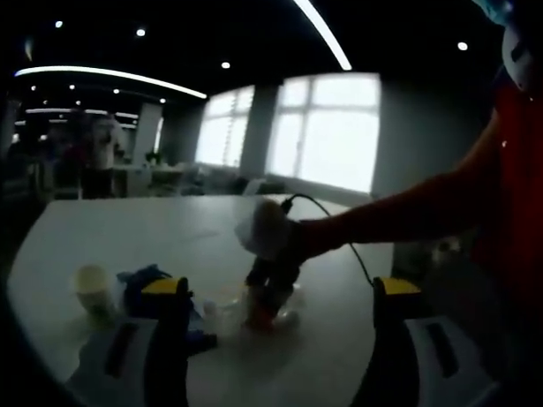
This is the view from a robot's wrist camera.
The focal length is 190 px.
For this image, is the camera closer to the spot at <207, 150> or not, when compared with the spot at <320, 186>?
no

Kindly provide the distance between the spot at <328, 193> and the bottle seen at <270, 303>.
approx. 2.41 metres

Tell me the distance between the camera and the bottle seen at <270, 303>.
approx. 0.26 metres

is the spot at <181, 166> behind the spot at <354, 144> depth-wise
yes

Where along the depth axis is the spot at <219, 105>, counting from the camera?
approx. 3.95 metres

